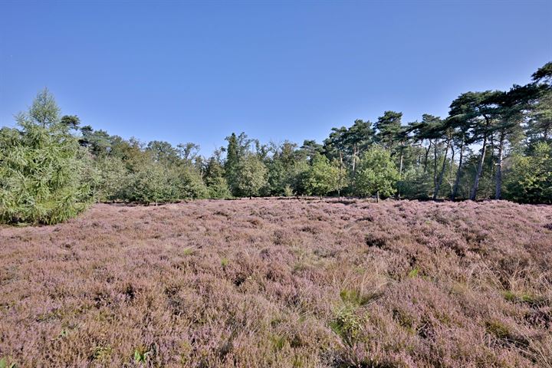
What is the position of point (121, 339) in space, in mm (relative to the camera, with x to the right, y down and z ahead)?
(-1746, 1755, 2430)

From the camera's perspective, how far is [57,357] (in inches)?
83.7

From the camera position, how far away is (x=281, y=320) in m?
2.93

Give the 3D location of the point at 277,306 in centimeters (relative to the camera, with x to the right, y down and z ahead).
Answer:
(3, 184, 323)

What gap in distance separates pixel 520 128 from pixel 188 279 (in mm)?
34814

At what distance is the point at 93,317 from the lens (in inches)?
113

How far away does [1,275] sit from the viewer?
450 cm

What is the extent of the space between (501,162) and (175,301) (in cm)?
3591

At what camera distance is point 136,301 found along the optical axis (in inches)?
128

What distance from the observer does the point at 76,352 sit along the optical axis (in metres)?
2.28

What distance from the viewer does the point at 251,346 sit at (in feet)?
7.63

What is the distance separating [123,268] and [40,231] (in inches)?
313

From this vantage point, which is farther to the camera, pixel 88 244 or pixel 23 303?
pixel 88 244

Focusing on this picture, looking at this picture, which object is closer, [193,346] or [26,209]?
[193,346]

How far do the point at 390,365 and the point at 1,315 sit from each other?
4911mm

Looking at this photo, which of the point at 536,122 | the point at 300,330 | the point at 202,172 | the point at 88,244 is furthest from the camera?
the point at 202,172

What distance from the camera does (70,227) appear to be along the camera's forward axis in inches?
376

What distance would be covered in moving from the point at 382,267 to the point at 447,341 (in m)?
2.52

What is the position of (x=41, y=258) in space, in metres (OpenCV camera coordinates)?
(-6.17, 1.97, 5.66)

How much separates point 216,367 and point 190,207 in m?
18.8

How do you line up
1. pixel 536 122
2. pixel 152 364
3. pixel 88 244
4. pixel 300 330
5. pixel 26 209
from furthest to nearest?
pixel 536 122 → pixel 26 209 → pixel 88 244 → pixel 300 330 → pixel 152 364

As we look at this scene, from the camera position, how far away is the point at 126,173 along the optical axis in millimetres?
38875

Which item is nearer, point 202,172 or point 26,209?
point 26,209
